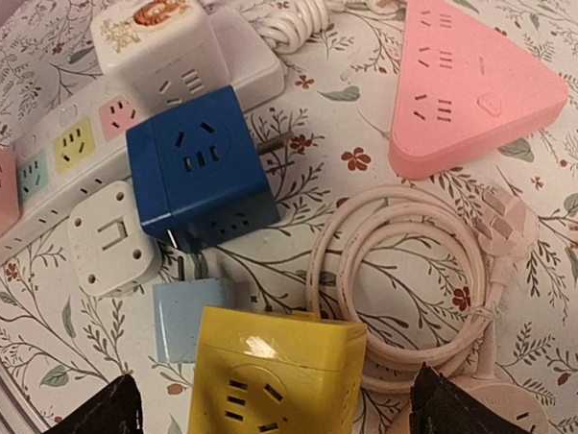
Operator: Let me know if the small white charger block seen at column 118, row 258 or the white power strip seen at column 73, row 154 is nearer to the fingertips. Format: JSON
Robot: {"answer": "small white charger block"}
